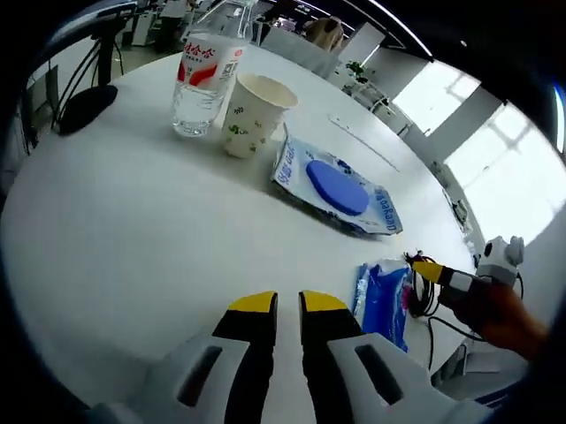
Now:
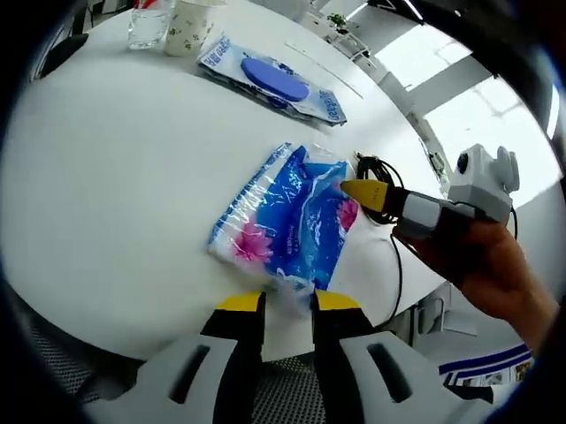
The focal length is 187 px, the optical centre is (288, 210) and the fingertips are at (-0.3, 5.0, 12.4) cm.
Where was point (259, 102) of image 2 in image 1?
[332, 227]
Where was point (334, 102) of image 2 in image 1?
[391, 208]
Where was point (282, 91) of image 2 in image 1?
[349, 207]
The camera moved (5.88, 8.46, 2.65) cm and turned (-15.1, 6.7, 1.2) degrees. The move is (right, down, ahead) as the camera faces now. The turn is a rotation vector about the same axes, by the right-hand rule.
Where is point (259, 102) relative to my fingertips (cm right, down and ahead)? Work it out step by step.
In image 1: (332, 227)
Lens distortion: too large to triangulate
Depth by eye ≈ 18.7 cm
Right of the camera ≈ -3.3 cm
Down from the camera ≈ -12.3 cm
Offset = (right, down, depth) − fingertips = (-3.3, -12.3, 18.7) − (-0.3, 5.0, 12.4) = (-3.0, -17.3, 6.3) cm
If I closed now, would that point be between the fingertips? no
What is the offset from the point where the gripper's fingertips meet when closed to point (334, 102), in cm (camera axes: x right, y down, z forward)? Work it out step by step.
In image 1: (391, 208)
Lens distortion: too large to triangulate
Depth by eye ≈ 24.2 cm
Right of the camera ≈ 6.9 cm
Down from the camera ≈ -16.2 cm
Offset = (right, down, depth) − fingertips = (6.9, -16.2, 24.2) − (-0.3, 5.0, 12.4) = (7.2, -21.2, 11.8) cm
If I closed now, would that point be between the fingertips? no
